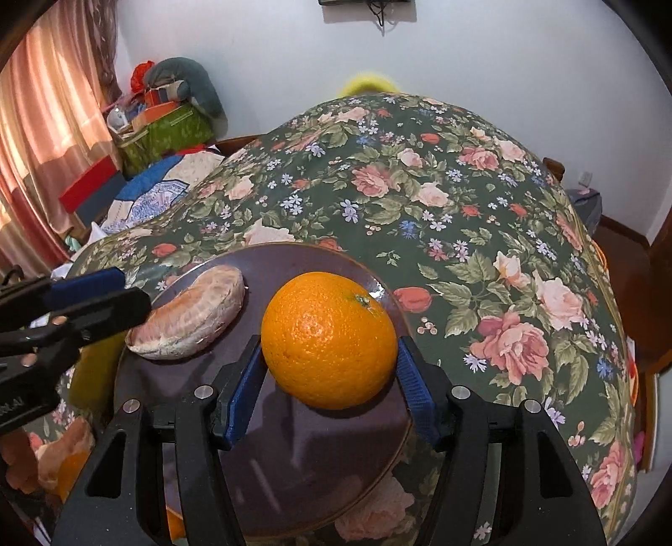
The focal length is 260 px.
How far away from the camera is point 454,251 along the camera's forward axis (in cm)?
19.9

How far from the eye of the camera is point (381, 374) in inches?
3.77

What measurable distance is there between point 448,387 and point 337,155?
30.6 centimetres

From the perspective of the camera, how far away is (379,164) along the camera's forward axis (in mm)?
290

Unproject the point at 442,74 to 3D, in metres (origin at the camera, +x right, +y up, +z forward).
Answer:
(0.510, 0.916, 0.812)

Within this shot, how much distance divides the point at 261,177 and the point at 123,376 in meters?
0.298

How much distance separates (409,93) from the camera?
3.092ft

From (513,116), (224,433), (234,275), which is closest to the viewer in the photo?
(224,433)

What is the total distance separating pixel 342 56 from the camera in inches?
34.76

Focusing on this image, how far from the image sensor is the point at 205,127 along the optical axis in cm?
128.3

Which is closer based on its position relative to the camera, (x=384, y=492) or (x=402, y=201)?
(x=384, y=492)

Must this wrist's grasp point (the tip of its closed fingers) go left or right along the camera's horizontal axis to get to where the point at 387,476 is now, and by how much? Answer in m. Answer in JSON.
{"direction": "right", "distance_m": 0.027}

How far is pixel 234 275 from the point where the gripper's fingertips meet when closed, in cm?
8.9

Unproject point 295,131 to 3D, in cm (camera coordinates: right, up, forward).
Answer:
(-5.9, 26.3, 40.9)

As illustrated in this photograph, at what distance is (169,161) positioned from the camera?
0.784m

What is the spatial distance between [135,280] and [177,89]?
57.55 inches

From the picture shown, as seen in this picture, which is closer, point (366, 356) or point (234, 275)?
point (366, 356)

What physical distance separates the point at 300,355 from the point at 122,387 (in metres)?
0.141

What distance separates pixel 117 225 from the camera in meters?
0.619

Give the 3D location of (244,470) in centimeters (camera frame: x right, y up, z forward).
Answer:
(-4.3, -9.9, 10.3)

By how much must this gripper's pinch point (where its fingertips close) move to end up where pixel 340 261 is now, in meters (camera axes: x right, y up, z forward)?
(0.007, 0.048, 0.045)

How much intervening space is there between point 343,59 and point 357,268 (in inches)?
49.35

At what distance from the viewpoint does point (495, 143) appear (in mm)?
303

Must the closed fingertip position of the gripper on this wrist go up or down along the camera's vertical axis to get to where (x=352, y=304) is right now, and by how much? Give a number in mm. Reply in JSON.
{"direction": "up", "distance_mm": 27}

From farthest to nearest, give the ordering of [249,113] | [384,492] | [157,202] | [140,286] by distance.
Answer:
1. [249,113]
2. [157,202]
3. [140,286]
4. [384,492]

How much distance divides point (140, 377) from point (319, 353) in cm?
14.1

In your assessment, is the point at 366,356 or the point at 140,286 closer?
the point at 366,356
